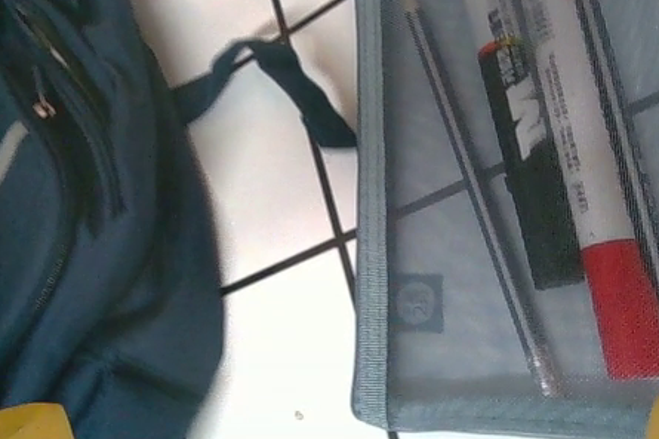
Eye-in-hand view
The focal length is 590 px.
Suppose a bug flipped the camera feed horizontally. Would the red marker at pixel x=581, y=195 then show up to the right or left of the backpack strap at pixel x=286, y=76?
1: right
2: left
2
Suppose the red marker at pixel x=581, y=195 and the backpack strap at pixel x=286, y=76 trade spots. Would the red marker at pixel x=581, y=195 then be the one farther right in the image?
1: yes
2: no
2
